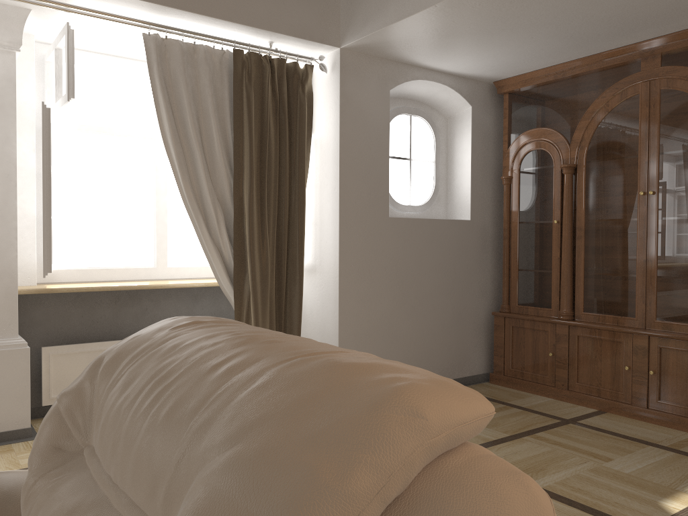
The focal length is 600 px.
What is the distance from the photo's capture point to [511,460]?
9.66ft

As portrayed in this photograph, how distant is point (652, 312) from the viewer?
11.9 ft

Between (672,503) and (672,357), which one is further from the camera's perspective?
(672,357)

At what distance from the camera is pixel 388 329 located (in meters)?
4.05

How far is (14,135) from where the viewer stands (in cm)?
319

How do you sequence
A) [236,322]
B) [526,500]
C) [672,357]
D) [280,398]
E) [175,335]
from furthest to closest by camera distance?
[672,357] > [236,322] > [175,335] > [280,398] > [526,500]

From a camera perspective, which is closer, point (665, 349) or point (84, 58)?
point (665, 349)

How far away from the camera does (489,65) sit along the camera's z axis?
412 cm

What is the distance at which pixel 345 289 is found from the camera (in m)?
3.83

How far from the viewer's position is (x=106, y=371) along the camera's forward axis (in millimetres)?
1218

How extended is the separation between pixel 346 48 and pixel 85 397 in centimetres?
306

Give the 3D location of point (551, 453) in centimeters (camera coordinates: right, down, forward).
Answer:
(106, 100, 304)

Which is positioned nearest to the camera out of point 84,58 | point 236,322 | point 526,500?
point 526,500

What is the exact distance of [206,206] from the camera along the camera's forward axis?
347cm

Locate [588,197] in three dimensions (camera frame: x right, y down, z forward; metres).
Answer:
(1.62, -0.40, 3.95)

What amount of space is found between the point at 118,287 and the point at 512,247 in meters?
2.78

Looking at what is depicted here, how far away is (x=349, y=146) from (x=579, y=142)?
5.11 ft

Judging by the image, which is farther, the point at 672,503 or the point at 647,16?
the point at 647,16

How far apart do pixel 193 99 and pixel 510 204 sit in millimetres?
2430

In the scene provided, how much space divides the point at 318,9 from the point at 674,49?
2.11 metres

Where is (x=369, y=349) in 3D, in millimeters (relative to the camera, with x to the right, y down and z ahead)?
(172, 605, 3962)

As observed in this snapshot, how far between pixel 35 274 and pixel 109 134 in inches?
40.3

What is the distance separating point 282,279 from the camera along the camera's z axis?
3.71 metres
